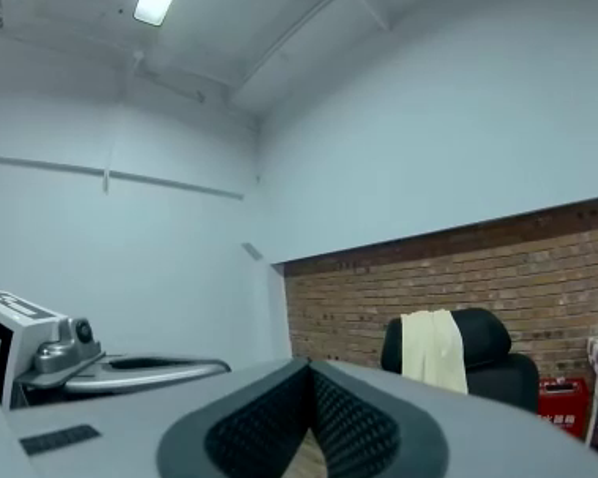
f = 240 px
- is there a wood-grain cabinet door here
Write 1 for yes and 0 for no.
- 0
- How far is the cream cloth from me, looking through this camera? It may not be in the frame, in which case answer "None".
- That's 0.5 meters.
